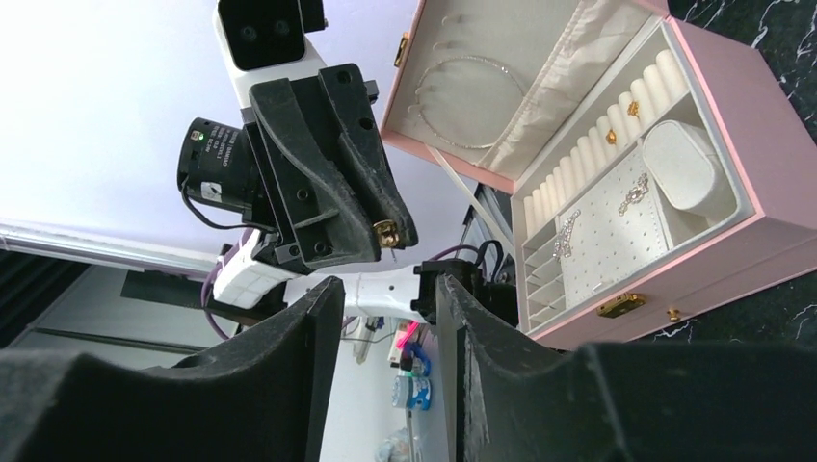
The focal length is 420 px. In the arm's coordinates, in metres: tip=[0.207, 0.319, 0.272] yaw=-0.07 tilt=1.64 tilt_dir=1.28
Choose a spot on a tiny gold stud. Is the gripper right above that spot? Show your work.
Tiny gold stud: pixel (385, 231)
Where the gripper would land: (770, 364)
Error right in the image ≈ 0.001 m
Error up in the image ≈ 0.030 m
Image right, in the arm's axes = (cos(yaw), sin(yaw)) = (cos(-0.07), sin(-0.07)) = (0.998, -0.070)
Image up, in the arm's axes = (-sin(yaw), cos(yaw)) = (0.070, 0.998)
Move = error right · image right + error up · image up = 0.001 · (0.998, -0.070) + 0.030 · (0.070, 0.998) = (0.003, 0.030) m
New position = tip + move = (0.207, 0.319) + (0.003, 0.030) = (0.210, 0.349) m
Distance to move = √(0.003² + 0.030²) = 0.030 m
Lined up (within 0.02 m)? 0.030 ≥ 0.02, so no
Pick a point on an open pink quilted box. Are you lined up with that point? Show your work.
Open pink quilted box: pixel (732, 125)
Where the gripper would land: (770, 364)
Error right in the image ≈ 0.068 m, ignoring height (the point only appears left of the landing spot because of the viewpoint)
Error up in the image ≈ 0.115 m
Image right, in the arm's axes = (cos(yaw), sin(yaw)) = (cos(-0.07), sin(-0.07)) = (0.998, -0.070)
Image up, in the arm's axes = (-sin(yaw), cos(yaw)) = (0.070, 0.998)
Move = error right · image right + error up · image up = 0.068 · (0.998, -0.070) + 0.115 · (0.070, 0.998) = (0.076, 0.110) m
New position = tip + move = (0.207, 0.319) + (0.076, 0.110) = (0.283, 0.429) m
Distance to move = √(0.076² + 0.110²) = 0.134 m
Lined up (within 0.02 m)? 0.134 ≥ 0.02, so no
